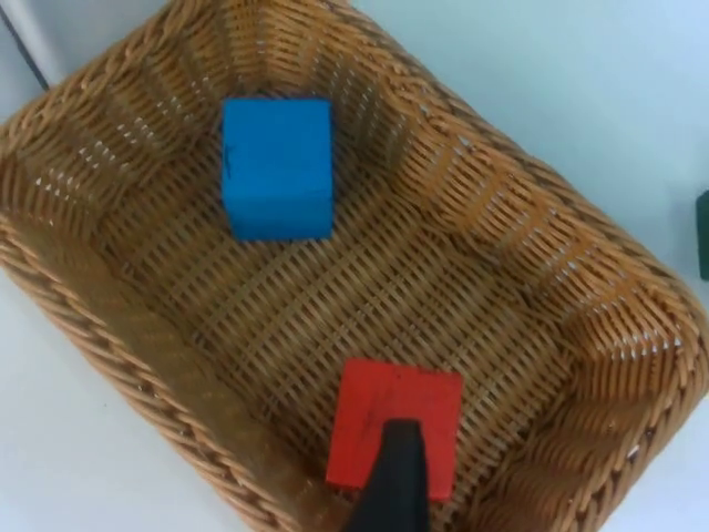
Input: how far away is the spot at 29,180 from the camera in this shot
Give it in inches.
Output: 12.1 inches
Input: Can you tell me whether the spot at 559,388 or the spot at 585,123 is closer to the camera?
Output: The spot at 559,388
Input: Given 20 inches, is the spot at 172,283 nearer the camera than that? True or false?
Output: True
